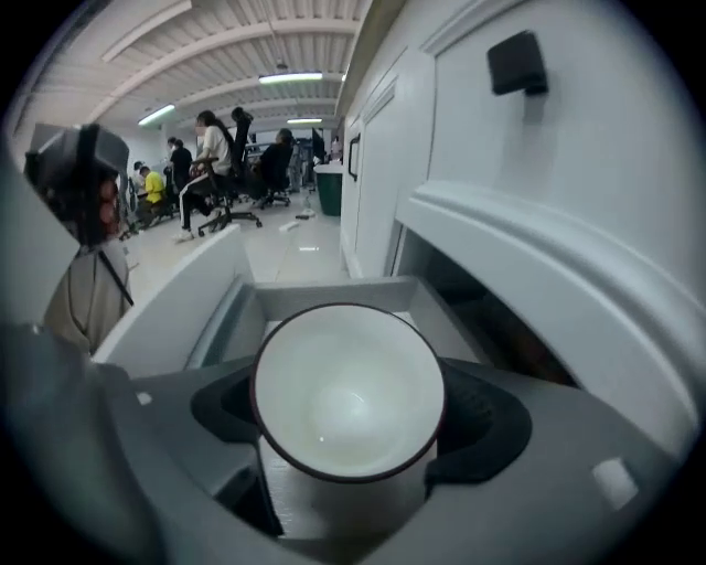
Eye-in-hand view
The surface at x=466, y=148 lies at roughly 8.4 cm from the camera.
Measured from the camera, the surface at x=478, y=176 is 8.2 cm away.
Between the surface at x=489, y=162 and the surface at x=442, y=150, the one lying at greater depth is the surface at x=442, y=150.
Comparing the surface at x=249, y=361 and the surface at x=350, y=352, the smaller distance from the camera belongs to the surface at x=249, y=361.
